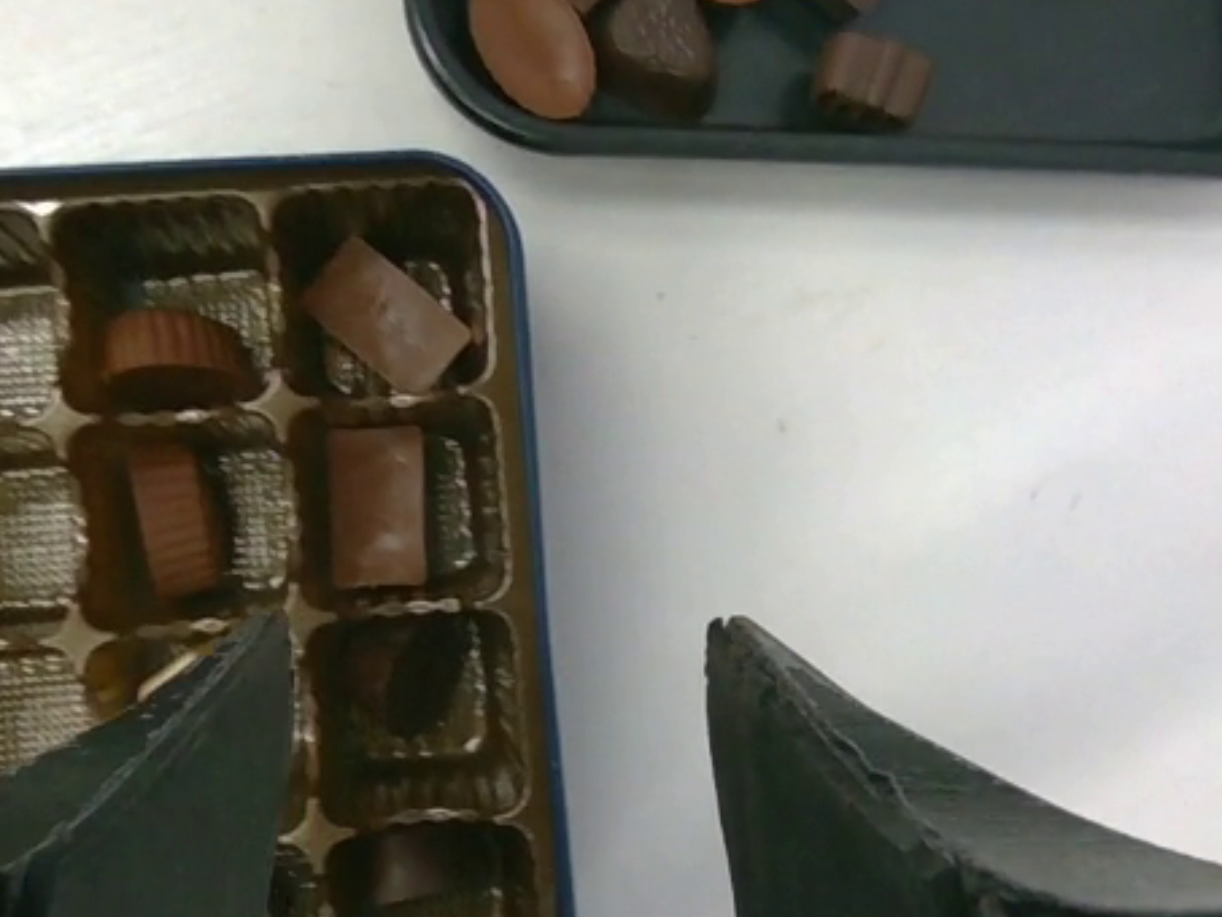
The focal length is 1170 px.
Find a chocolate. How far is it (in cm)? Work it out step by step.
Pixel: (527, 31)
Opposite edges: (484, 62), (582, 23)
Size in pixels = √((582 − 484)² + (62 − 23)²) = 105 px
Actual size ≈ 2.5 cm
Distance = focal length × actual size ÷ size in pixels = 1170 × 2.5 ÷ 105 = 27.9 cm
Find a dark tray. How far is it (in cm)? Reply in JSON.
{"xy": [1185, 66], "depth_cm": 30.3}
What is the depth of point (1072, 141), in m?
0.30
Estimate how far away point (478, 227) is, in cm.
23.2
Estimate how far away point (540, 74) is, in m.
0.27
